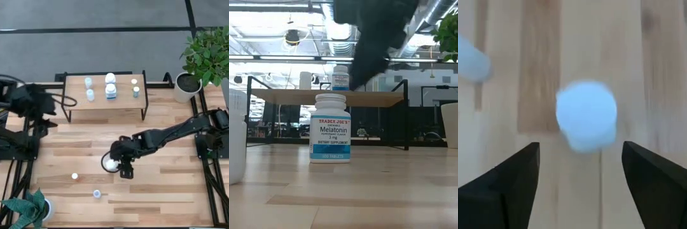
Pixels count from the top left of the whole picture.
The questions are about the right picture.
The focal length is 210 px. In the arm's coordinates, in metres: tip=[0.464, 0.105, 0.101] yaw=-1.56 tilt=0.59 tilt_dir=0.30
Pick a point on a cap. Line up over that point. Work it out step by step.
Cap: pixel (586, 120)
Going straight down, the gripper lands at: (592, 154)
Gap right in the image ≈ 0.000 m
Gap up in the image ≈ 0.020 m
Image right, in the arm's axes = (cos(yaw), sin(yaw)) = (cos(-1.56), sin(-1.56)) = (0.011, -1.000)
Image up, in the arm's axes = (-sin(yaw), cos(yaw)) = (1.000, 0.011)
Move = gap right * image right + gap up * image up = 0.000 * (0.011, -1.000) + 0.020 * (1.000, 0.011) = (0.020, 0.000) m
Target = tip + move = (0.464, 0.105) + (0.020, 0.000) = (0.484, 0.105) m
Length of the move = sqrt(0.020^2 + 0.000^2) = 0.02000 m
Lined up already (within 0.02 m)? 0.02000 >= 0.02, so no
